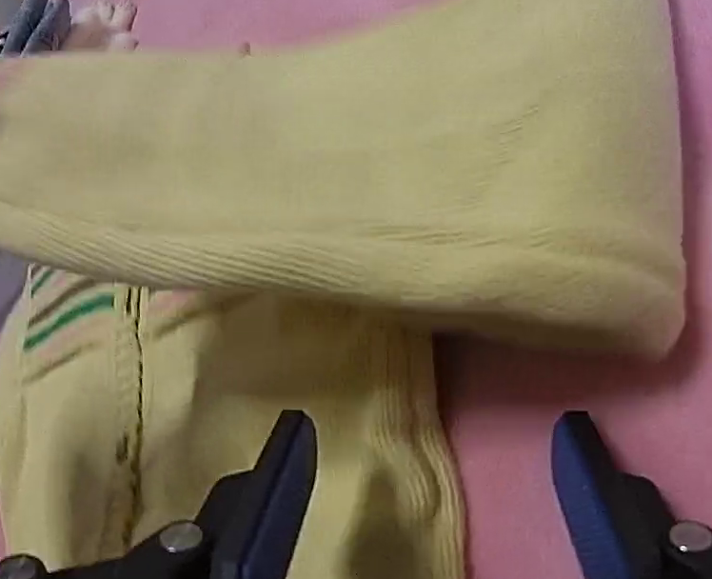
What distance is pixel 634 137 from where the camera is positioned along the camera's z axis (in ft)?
0.36

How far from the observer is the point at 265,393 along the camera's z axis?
174 mm

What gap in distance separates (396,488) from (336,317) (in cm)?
5.1

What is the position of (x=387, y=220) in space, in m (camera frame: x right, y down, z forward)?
(0.007, -0.016, 0.132)

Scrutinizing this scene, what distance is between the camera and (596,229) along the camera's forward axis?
10.3 cm

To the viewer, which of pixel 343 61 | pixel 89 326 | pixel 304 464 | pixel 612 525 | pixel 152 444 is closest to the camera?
pixel 612 525

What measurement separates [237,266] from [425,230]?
0.04 meters

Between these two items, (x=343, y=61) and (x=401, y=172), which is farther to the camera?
(x=343, y=61)

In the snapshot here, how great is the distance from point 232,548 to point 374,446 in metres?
0.06

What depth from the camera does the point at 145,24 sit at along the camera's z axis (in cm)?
47.5

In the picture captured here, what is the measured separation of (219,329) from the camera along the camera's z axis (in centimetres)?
19.9

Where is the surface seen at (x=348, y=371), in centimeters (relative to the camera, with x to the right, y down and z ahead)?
(-0.2, 2.1, 15.1)

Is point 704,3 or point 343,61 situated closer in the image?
point 704,3

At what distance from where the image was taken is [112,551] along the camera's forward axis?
209 mm

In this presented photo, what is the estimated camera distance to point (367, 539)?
0.422ft

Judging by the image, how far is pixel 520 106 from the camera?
0.423ft

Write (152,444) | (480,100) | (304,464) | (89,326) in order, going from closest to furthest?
(304,464) → (480,100) → (152,444) → (89,326)

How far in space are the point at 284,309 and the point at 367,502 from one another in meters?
0.07

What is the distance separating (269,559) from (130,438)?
16.2 cm

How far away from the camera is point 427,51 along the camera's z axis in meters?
0.16

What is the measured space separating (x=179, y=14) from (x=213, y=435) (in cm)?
35.3

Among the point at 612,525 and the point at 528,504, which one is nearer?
the point at 612,525

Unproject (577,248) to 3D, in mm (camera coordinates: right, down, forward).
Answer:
(41, -8, 103)
